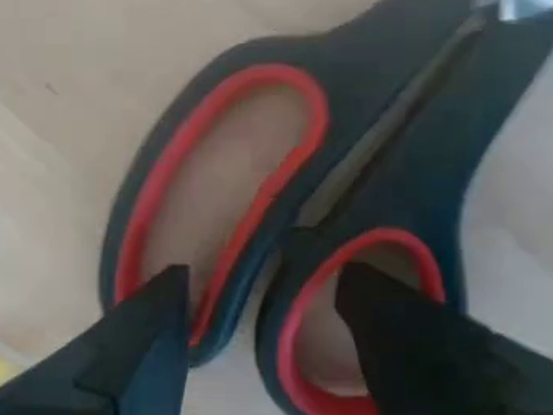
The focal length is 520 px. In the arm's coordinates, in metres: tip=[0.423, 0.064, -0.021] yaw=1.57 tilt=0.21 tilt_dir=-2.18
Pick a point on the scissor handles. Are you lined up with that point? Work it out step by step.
Scissor handles: at (241, 190)
Spot straight below the gripper: (274, 292)
Error right in the picture: about -0.006 m
Error up in the picture: about 0.024 m
Picture right, in the arm's axes = (cos(yaw), sin(yaw)) = (cos(1.57), sin(1.57)) = (0.001, 1.000)
Picture up, in the arm's axes = (-sin(yaw), cos(yaw)) = (-1.000, 0.001)
Move = error right * picture right + error up * picture up = -0.006 * (0.001, 1.000) + 0.024 * (-1.000, 0.001) = (-0.024, -0.006) m
Target = tip + move = (0.423, 0.064) + (-0.024, -0.006) = (0.399, 0.058) m
Length of the move = sqrt((-0.024)^2 + (-0.006)^2) = 0.025 m
Lined up (within 0.02 m)? 0.025 >= 0.02, so no
